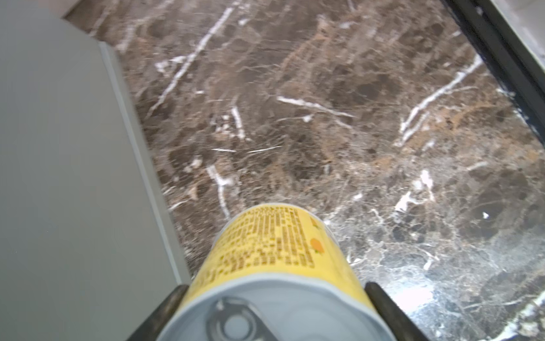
(1) Please verify whether the lens is less than 20 centimetres from the yellow can at x=270, y=248. Answer yes or no.
Solution: yes
(2) Give the 3D distance separating the yellow can at x=270, y=248 and the surface at x=452, y=224.
Solution: around 21 centimetres
(3) What distance separates the surface at x=504, y=83 from the camera?
Solution: around 19 centimetres
(4) What distance is the surface at x=217, y=44 from the camera at?
Solution: around 28 centimetres
(5) Estimate how far from the lens the surface at x=165, y=74 is.
Solution: around 30 centimetres
(6) As seen in the photo, which lies farther from the camera: the surface at x=189, y=243 or the surface at x=452, y=224?
Solution: the surface at x=189, y=243
(7) How far is the surface at x=506, y=91 from where the picture was taken?
Solution: around 19 centimetres
(8) How far apart are the surface at x=165, y=74 and the surface at x=189, y=243 in real space, point to point?
Solution: around 21 centimetres
